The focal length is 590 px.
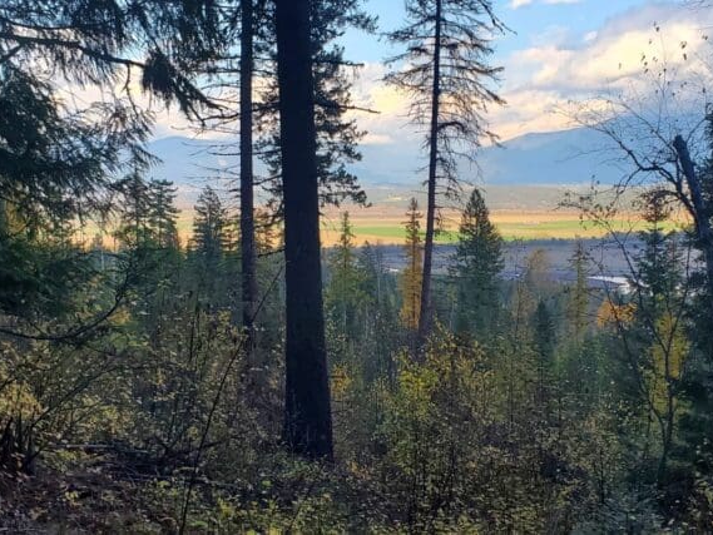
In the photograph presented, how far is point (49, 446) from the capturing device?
13.9 ft

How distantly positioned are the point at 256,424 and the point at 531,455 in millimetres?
3736

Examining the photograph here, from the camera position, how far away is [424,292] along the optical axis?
14.7 metres

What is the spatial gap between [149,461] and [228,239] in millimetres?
23618

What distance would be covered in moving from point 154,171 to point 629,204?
457cm

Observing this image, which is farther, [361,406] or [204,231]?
[204,231]

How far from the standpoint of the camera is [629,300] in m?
5.39

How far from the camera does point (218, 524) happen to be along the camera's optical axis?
3397 millimetres

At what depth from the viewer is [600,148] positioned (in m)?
5.95

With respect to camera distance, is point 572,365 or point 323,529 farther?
point 572,365

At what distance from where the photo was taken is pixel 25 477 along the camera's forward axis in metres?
3.88

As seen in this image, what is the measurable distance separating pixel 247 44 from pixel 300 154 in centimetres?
449

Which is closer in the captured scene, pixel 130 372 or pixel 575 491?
pixel 130 372

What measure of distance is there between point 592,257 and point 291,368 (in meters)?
3.22

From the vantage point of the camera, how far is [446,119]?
14.3 meters

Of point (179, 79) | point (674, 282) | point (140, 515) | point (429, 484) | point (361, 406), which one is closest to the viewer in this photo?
point (140, 515)

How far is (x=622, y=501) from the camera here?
4313mm

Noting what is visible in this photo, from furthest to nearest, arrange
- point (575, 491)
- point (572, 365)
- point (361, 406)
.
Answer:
point (572, 365) > point (361, 406) > point (575, 491)

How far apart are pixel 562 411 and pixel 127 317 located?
708 centimetres

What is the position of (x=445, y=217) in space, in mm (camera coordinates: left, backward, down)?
(-2253, -14976, -1267)

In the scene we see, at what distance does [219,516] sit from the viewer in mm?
3548

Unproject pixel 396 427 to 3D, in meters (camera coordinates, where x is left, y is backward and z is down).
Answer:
(-0.53, -7.77, 2.10)

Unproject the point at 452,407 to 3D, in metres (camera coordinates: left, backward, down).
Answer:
(-1.51, -9.23, 2.19)
